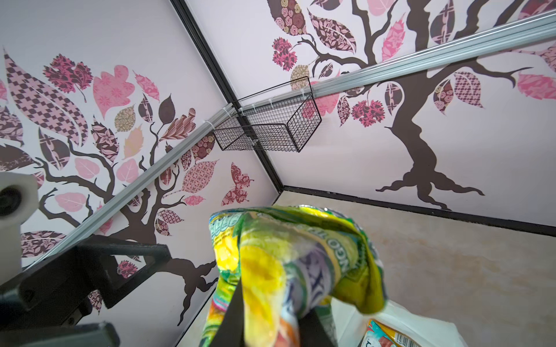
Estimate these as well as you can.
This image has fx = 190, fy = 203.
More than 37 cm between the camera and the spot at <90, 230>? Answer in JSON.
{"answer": true}
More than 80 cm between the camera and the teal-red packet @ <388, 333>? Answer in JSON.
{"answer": false}
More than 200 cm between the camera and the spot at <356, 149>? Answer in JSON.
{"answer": false}
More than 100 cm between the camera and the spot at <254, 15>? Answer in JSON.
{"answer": false}
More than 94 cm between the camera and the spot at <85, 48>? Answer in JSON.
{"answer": false}
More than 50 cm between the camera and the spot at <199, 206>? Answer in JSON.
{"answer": true}
